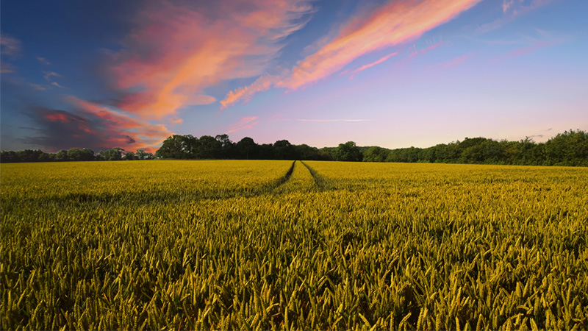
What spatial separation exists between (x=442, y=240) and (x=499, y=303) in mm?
1298

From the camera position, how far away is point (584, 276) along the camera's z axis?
1633mm

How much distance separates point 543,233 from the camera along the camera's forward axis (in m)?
2.79

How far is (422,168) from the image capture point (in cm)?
2989

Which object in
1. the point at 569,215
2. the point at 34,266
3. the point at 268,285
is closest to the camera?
the point at 268,285

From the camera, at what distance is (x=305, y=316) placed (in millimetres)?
1440

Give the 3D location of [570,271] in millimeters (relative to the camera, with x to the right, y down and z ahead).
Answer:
(2205, 841, 1823)

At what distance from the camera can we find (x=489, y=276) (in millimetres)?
1687

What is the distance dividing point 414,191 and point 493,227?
4.83m

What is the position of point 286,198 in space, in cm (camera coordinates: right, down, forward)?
(-22, 93, 639)

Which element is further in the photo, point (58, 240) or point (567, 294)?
point (58, 240)

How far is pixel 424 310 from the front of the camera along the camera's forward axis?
121 cm

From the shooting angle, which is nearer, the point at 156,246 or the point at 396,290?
the point at 396,290

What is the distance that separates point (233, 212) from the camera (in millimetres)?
4371

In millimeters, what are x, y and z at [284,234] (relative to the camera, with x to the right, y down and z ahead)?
(-114, 854, 2844)

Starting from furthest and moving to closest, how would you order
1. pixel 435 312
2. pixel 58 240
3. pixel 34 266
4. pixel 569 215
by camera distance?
pixel 569 215 → pixel 58 240 → pixel 34 266 → pixel 435 312

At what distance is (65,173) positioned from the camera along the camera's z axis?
65.2 ft

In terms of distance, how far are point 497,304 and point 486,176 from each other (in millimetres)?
20832

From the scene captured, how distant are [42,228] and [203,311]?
331 centimetres

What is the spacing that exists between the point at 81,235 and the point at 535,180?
20779 mm

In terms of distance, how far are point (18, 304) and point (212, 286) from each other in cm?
113

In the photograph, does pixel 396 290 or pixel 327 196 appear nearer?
pixel 396 290

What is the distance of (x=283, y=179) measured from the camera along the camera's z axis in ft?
54.6
